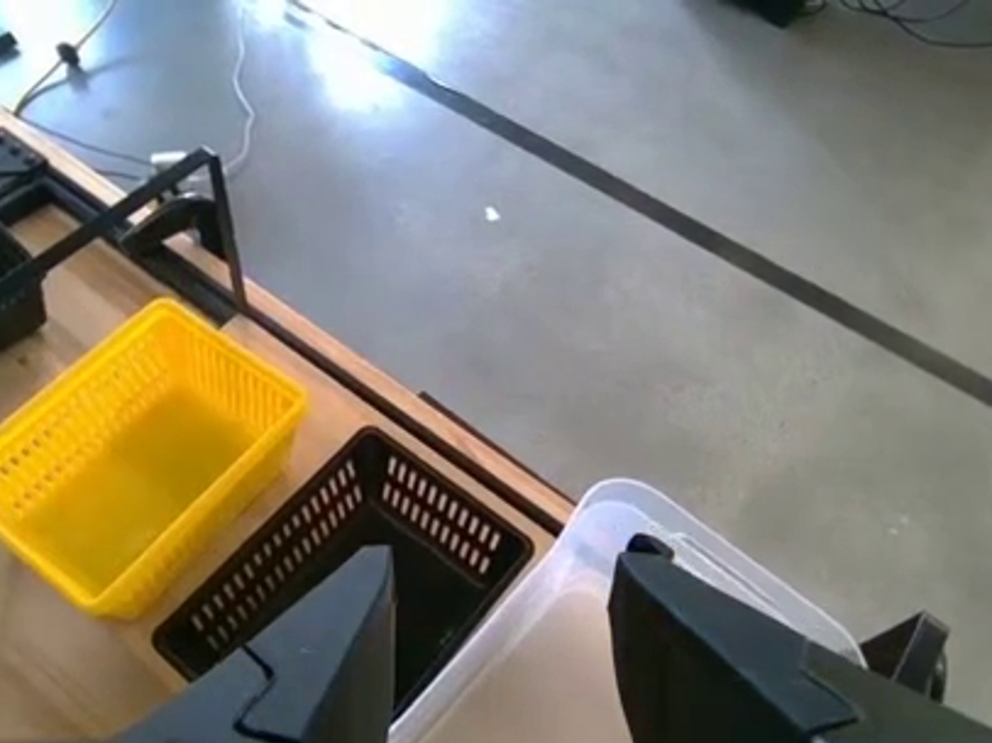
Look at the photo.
(1) what's the forward distance to the yellow basket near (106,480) from the fingertips along the gripper's axis
A rough figure will do. Answer in a sentence.
Solution: For the fingertips to be even with the yellow basket, the arm must advance 36cm.
(2) Sideways, where's the yellow basket compared to the fingertips? A rough figure will do. Answer in a sentence.
Solution: The side-to-side move that centers the gripper on the yellow basket is 21cm to the left.
